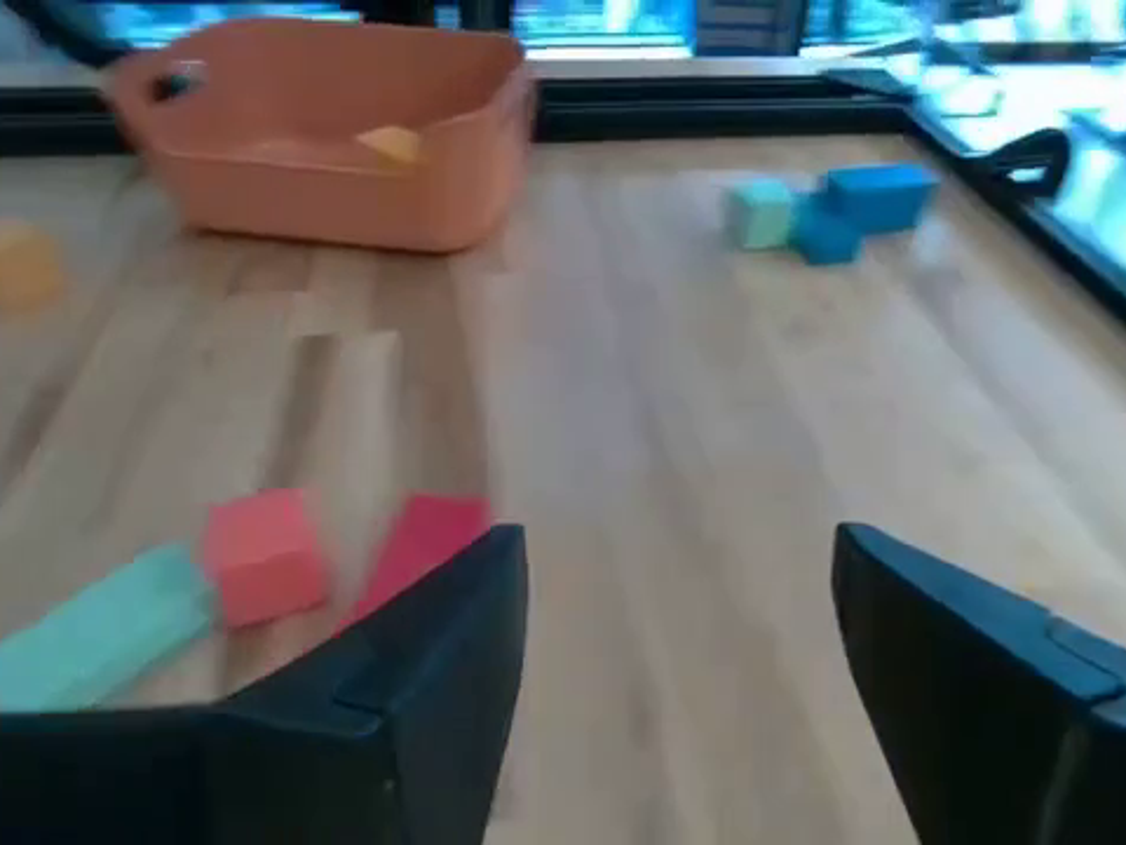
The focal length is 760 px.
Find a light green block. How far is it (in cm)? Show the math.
Pixel: (761, 198)
Opposite edges: (726, 213), (794, 213)
Size in the image = 794 - 726 = 68 px
Physical size ≈ 3.8 cm
Depth = focal length * physical size / size in the image = 760 * 3.8 / 68 = 42.5 cm
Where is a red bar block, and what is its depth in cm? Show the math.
Pixel: (261, 548)
Opposite edges: (244, 499), (283, 617)
Size in the image = sqrt((283 - 244)^2 + (617 - 499)^2) = 124 px
Physical size ≈ 3.9 cm
Depth = focal length * physical size / size in the image = 760 * 3.9 / 124 = 23.9 cm
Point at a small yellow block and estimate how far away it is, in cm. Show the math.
Pixel: (5, 249)
Opposite edges: (5, 221), (5, 308)
Size in the image = 308 - 221 = 87 px
Physical size ≈ 4.1 cm
Depth = focal length * physical size / size in the image = 760 * 4.1 / 87 = 35.8 cm
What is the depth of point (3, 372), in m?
0.33
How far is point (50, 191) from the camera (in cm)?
45.6
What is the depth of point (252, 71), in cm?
46.7
